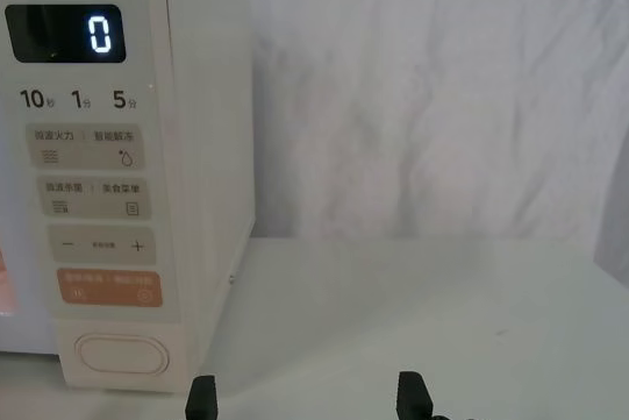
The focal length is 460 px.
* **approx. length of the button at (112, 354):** 5.7 centimeters.
